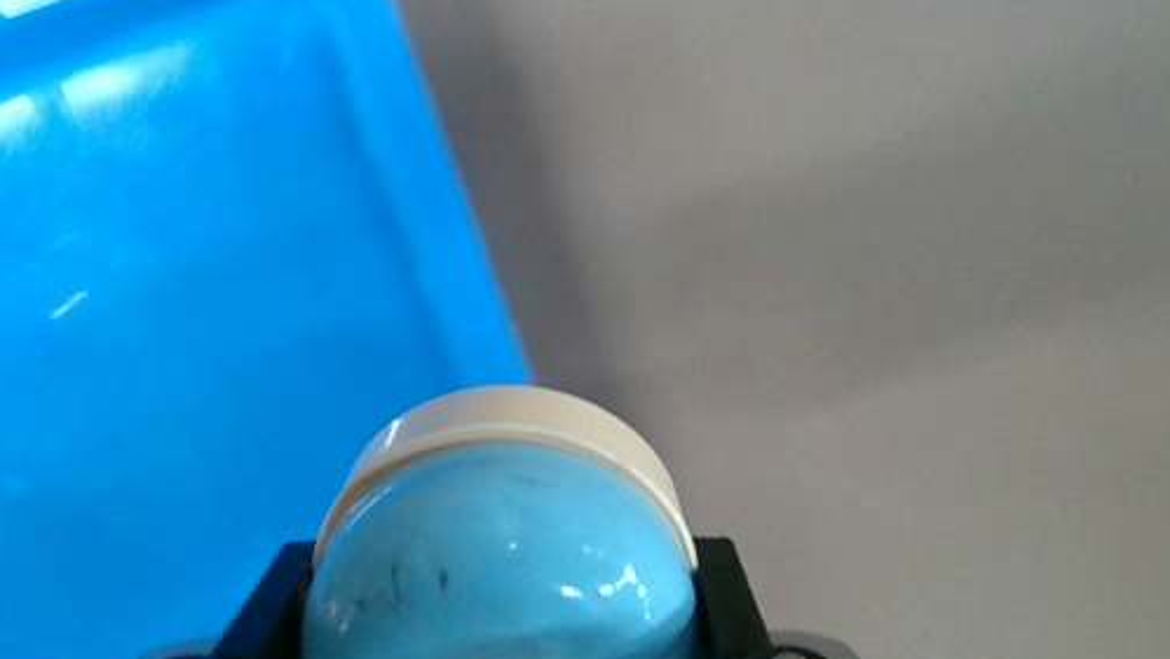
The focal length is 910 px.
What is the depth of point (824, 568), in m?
0.273
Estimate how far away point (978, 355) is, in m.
0.249
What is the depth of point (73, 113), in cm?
22.8
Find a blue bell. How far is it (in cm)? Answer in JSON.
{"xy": [498, 608], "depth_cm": 11.8}
